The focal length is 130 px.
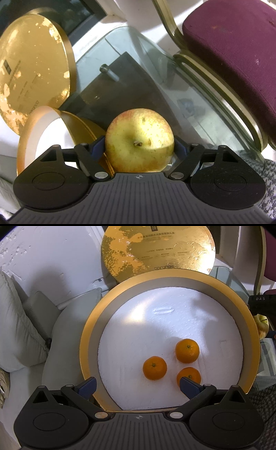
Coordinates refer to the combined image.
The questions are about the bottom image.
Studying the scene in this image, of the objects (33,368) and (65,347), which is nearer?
(65,347)

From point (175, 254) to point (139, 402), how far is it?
0.385 metres

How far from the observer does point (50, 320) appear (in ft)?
1.555

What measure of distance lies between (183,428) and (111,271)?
0.406 m

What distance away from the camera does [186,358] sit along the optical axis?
0.214m

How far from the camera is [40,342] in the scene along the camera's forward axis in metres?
0.387

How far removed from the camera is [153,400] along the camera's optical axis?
0.220m

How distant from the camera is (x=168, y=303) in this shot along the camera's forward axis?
0.987ft

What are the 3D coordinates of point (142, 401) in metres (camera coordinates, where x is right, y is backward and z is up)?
(0.006, -0.224, -0.101)

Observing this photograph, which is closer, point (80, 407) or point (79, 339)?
point (80, 407)

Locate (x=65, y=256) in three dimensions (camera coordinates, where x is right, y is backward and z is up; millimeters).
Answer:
(-263, -315, 320)

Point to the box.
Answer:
(89, 336)

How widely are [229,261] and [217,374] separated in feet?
1.693

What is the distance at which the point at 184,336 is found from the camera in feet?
0.842

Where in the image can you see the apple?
[263, 331]

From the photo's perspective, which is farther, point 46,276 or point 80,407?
point 46,276

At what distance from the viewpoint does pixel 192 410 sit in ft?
0.207

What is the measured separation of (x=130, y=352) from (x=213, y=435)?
0.240 meters

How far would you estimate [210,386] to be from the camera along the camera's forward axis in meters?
0.089

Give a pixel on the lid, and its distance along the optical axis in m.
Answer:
(158, 252), 0.291 m
